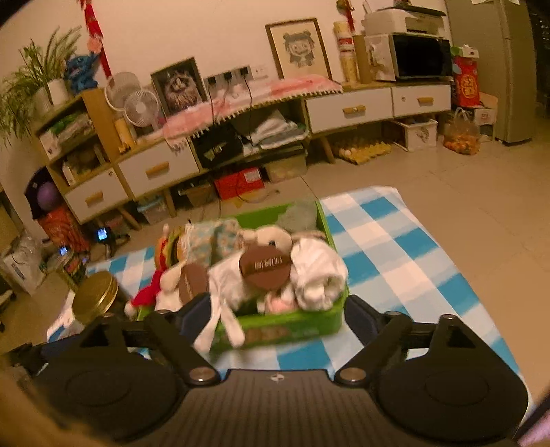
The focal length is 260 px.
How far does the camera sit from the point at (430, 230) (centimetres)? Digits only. 79
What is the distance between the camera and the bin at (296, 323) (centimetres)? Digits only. 24
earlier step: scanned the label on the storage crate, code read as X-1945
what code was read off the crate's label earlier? X-1945
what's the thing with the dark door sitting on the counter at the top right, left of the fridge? it's a microwave.
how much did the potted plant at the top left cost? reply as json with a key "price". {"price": "can't tell from the photo"}
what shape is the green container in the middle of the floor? rectangular
